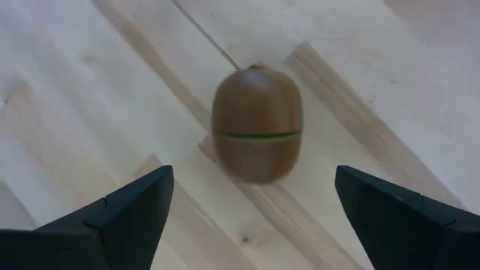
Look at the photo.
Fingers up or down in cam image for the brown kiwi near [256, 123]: up
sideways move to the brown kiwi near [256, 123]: left 0.2 cm
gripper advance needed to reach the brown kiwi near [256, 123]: 1.7 cm
